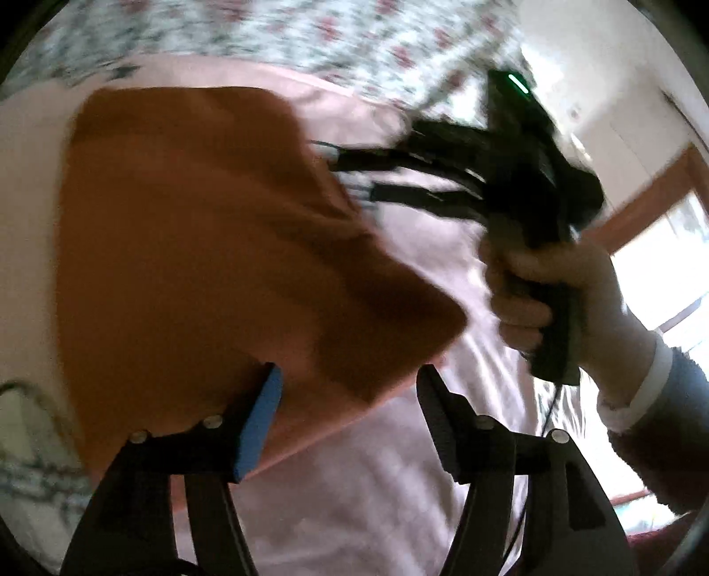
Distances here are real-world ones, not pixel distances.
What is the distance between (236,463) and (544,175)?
175mm

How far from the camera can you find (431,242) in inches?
11.38

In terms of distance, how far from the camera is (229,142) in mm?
172

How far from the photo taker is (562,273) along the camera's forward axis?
111 millimetres

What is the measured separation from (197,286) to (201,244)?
0.027 metres

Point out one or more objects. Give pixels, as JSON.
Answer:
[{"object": "bright window", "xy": [665, 248]}, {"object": "wood-framed window", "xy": [656, 195]}]

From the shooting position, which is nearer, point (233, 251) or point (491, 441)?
point (491, 441)

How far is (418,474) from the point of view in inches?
6.37

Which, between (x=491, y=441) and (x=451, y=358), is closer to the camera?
(x=491, y=441)

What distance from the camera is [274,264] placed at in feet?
0.537

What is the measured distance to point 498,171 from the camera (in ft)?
0.387

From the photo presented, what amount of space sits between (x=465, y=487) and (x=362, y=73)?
54.1 centimetres

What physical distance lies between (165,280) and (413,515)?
0.224 meters

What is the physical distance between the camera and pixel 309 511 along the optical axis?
127 mm

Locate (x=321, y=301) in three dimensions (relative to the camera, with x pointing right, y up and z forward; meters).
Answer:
(-0.017, -0.002, 0.167)

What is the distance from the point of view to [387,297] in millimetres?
176

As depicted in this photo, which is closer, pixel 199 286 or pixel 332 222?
pixel 199 286

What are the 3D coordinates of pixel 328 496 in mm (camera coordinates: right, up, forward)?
(-13, -123, 136)
